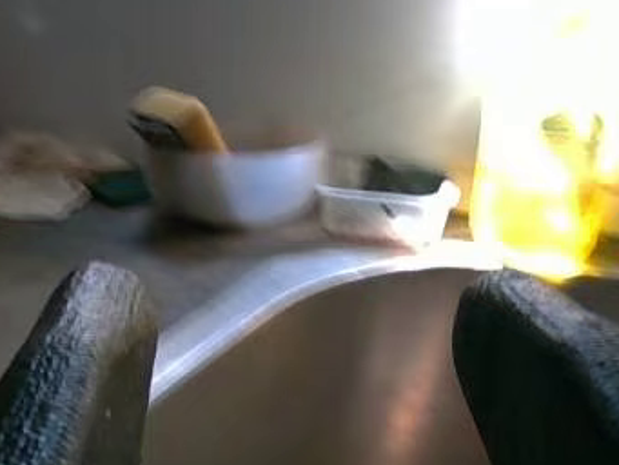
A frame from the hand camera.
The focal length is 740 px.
From the viewpoint of this photo, pixel (80, 295) is nine centimetres away.
From the viewpoint of this photo, pixel (180, 385) is thirty-two centimetres away.
From the viewpoint of this photo, pixel (570, 120) is forty-four centimetres away.
From the viewpoint of this photo, pixel (380, 364) is forty-five centimetres away.
